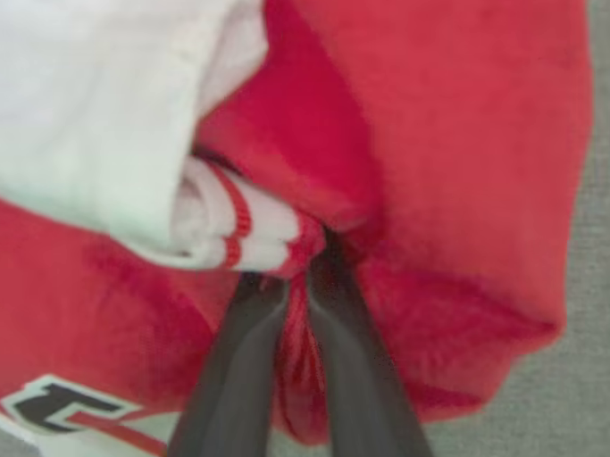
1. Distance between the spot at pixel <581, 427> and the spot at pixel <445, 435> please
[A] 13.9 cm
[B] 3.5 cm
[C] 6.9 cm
B
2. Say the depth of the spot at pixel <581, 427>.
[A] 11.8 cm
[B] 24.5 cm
A
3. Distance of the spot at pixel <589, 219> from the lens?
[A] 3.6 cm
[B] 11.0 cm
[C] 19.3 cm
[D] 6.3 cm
B
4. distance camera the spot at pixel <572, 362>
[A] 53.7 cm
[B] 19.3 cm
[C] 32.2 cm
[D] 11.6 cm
D
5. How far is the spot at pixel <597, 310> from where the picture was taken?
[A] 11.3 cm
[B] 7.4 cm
A
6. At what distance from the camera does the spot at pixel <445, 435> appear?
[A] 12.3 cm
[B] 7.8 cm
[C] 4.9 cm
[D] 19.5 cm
A
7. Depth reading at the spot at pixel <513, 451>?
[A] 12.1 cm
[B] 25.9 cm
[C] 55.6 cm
A
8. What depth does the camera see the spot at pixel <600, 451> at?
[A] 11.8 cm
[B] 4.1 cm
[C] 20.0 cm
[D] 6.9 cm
A
